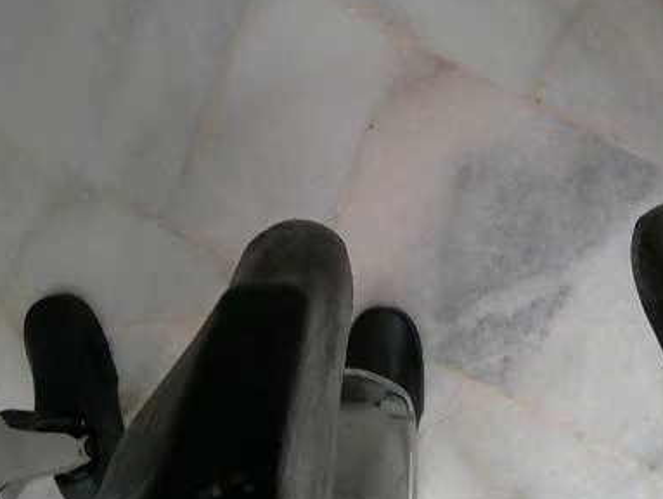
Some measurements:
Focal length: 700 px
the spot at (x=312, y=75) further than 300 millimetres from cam Yes.
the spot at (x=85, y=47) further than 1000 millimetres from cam No.
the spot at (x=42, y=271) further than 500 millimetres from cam Yes.
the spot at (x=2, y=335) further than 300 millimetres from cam Yes.
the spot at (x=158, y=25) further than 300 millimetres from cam Yes.
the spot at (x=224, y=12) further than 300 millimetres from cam Yes.
